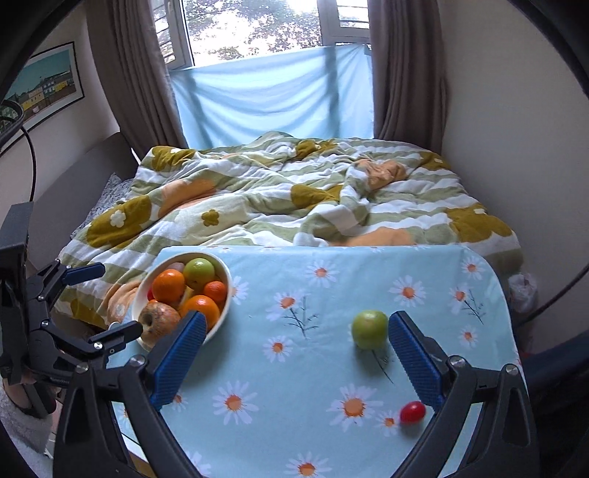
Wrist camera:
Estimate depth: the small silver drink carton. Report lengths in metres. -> Can't see any small silver drink carton.
Give a pixel on the flowered striped quilt, and its distance along the optical axis in metres. -> (287, 194), 0.794 m
Locate a cream bowl and estimate the distance from the camera (metres). -> (224, 313), 0.304 m
Which is nearer to us in this shot, the loose green apple or the spot at (362, 81)? -> The loose green apple.
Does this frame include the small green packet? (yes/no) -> No.
Has the red cherry tomato located at (412, 412) got more than 0.42 m of space between it and the camera? (yes/no) -> No.
